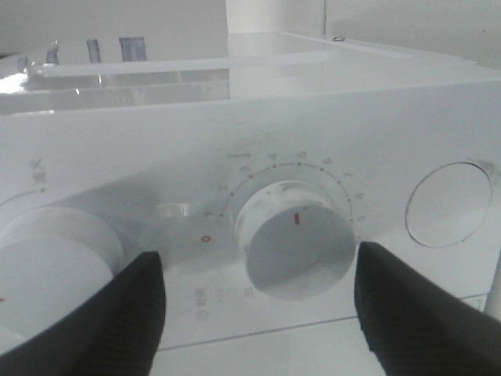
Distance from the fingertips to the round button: 3 inches.
